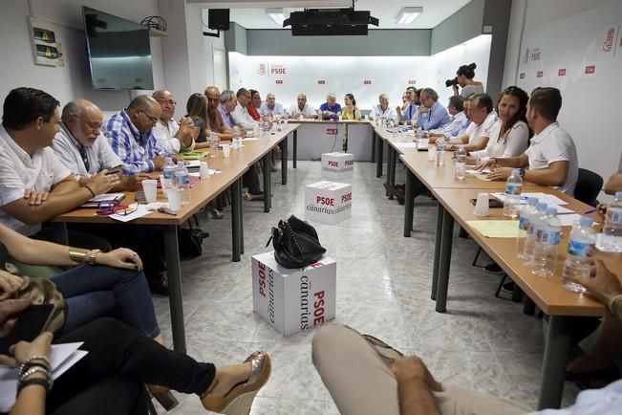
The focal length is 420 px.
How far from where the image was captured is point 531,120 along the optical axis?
2.70 meters

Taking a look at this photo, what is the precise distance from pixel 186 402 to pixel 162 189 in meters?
1.13

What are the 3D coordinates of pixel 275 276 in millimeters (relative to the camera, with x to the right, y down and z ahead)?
(-181, 355, 2137)

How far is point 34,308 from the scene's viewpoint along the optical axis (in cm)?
130

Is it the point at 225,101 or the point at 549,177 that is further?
the point at 225,101

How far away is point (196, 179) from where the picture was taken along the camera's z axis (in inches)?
105

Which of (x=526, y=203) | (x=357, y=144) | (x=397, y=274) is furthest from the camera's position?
(x=357, y=144)

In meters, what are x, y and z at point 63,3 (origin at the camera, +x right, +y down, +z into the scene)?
(-2.15, -1.77, 3.62)

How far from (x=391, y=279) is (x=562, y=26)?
3672 millimetres

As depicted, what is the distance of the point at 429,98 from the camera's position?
6090mm

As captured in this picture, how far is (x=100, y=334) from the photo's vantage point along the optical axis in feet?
4.15

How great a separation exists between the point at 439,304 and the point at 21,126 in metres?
2.33

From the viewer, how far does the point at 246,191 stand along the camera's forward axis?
5344 millimetres

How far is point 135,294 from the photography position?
1.65 metres

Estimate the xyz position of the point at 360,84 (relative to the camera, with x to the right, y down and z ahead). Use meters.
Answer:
(1.28, -3.17, 10.76)

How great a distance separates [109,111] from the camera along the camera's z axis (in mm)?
4395

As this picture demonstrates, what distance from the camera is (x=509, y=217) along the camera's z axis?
1.92 metres

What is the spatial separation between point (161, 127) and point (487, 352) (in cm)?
307

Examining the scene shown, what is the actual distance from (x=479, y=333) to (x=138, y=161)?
250 centimetres

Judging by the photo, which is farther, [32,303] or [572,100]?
[572,100]

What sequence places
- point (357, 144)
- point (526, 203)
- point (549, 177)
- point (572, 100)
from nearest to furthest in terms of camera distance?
point (526, 203), point (549, 177), point (572, 100), point (357, 144)

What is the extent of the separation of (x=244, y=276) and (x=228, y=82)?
759 cm

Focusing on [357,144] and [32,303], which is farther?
[357,144]
